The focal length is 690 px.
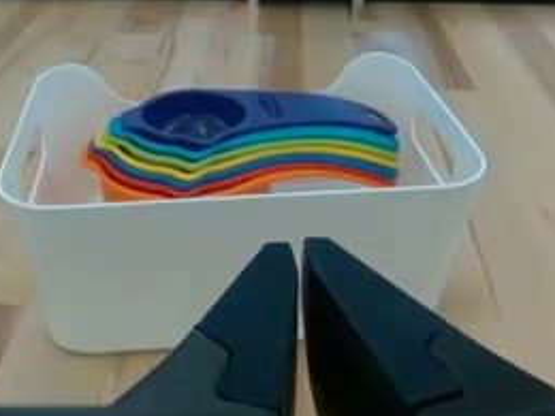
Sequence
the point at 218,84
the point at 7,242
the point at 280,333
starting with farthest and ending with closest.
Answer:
the point at 218,84 → the point at 7,242 → the point at 280,333

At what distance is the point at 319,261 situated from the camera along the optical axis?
98 mm

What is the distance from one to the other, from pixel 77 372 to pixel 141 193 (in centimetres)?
8.3

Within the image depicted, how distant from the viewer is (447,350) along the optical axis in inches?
2.82

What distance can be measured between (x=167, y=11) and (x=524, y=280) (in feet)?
1.708

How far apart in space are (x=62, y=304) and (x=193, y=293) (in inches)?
2.19

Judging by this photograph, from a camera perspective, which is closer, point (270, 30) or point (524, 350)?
point (524, 350)

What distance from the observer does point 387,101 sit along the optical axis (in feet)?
1.293

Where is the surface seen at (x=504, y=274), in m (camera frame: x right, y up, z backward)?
(0.118, -0.034, -0.374)

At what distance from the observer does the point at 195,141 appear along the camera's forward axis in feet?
1.041

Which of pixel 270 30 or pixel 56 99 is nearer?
pixel 56 99

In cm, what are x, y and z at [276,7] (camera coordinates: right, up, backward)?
(-0.2, 22.0, -74.6)

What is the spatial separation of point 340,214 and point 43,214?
0.115 m

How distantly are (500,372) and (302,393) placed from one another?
235mm

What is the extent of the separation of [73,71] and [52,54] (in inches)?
11.42

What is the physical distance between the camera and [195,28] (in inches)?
27.70

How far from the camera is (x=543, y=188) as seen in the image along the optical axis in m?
0.444

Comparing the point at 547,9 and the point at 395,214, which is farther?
the point at 547,9

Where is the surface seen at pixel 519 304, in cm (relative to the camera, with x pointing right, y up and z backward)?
(11.8, -4.6, -35.1)

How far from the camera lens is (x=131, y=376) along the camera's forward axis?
30.1 centimetres

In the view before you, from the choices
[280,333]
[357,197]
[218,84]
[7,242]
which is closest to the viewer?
[280,333]

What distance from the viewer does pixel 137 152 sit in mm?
317

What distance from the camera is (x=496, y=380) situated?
0.065 meters
